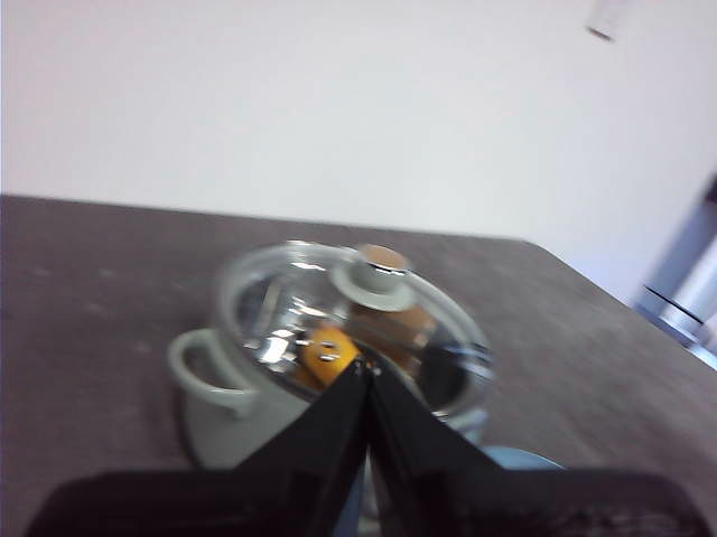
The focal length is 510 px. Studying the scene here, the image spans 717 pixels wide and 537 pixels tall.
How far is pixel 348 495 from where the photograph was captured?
10.0 cm

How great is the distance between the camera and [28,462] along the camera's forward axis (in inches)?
14.50

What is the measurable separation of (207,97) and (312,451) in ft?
2.45

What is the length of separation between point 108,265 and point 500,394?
50.2 centimetres

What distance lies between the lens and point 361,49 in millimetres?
809

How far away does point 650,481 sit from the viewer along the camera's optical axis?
0.06 meters

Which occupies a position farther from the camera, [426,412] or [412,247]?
[412,247]

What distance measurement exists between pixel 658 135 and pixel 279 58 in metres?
1.03

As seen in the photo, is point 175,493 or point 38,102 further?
point 38,102

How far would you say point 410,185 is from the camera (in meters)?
1.01

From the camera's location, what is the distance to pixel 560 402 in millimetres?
662

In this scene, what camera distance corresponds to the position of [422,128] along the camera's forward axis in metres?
0.95

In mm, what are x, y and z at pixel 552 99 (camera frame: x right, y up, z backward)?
(385, 353, -1058)

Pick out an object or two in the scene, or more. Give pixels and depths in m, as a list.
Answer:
- steamer (236, 415): 0.339 m
- yellow-orange corn (327, 352): 0.367 m

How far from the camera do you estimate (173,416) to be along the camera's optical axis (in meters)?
0.45

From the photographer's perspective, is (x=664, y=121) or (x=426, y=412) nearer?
(x=426, y=412)

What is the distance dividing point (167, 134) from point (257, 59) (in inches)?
6.70

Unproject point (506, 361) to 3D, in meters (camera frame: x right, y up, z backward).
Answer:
(0.195, -0.129, -0.707)
